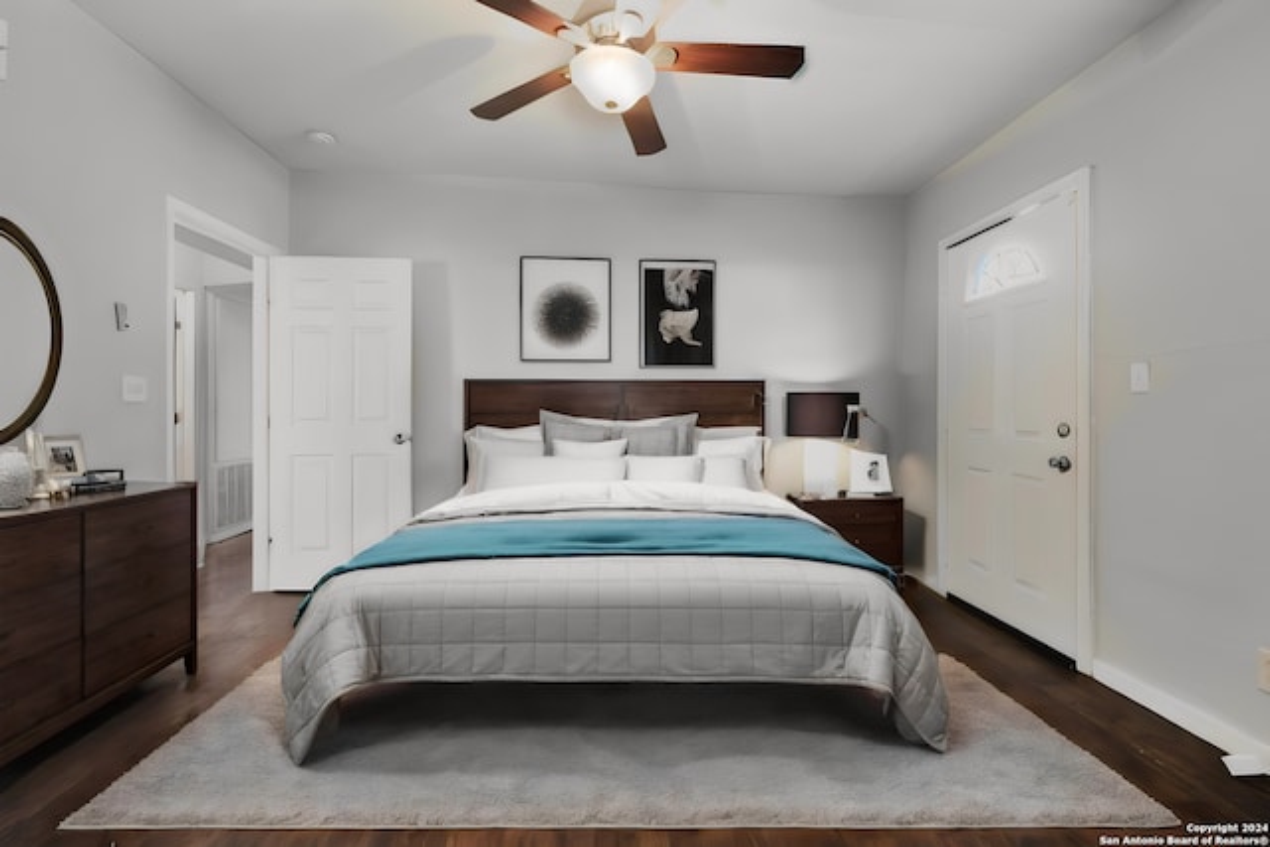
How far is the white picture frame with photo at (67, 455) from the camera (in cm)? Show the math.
Opposite edges: (46, 455), (84, 455)
Physical size ≈ 13.9 cm
Size in pixels = 84 - 46 = 38 px
Focal length ≈ 690 px
Distance from the camera = focal length × physical size / size in pixels = 690 × 13.9 / 38 = 252.4 cm
